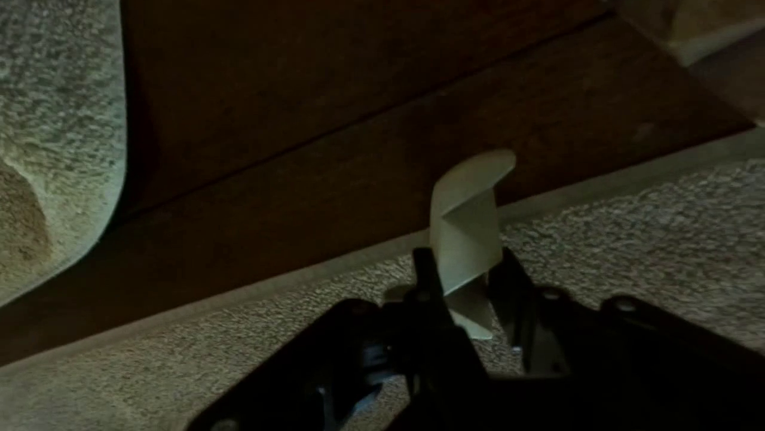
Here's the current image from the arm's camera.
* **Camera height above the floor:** 16.0 centimeters
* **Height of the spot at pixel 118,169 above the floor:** 1.6 centimeters
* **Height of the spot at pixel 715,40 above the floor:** 2.1 centimeters
